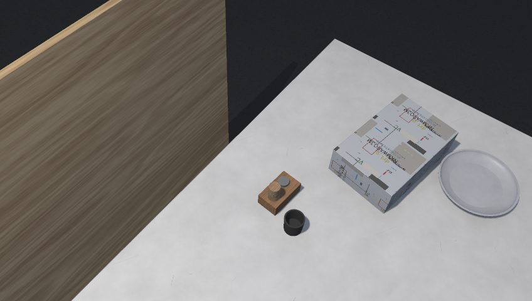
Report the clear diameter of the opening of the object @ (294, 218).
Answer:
~3.2 cm.
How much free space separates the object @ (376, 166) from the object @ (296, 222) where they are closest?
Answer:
~12.7 cm.
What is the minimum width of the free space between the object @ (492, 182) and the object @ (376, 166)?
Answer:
~0.7 cm.
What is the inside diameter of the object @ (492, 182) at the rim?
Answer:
~14.8 cm.
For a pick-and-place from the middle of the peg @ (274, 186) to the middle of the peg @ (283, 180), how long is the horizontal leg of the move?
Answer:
~3.6 cm.
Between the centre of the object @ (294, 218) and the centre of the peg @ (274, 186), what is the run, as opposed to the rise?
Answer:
~6.1 cm.
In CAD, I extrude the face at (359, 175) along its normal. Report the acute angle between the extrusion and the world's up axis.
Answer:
~89°.
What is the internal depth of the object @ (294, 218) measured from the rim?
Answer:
~2.7 cm.
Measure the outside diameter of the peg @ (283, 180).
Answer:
~2.1 cm.
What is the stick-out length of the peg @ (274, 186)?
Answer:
~3.5 cm.
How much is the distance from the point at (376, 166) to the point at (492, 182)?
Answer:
~25.4 cm.
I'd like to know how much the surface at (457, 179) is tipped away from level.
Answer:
~0°.
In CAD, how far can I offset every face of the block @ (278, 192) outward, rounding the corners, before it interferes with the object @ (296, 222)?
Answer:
~2.1 cm.
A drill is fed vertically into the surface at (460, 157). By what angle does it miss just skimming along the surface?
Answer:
~65°.
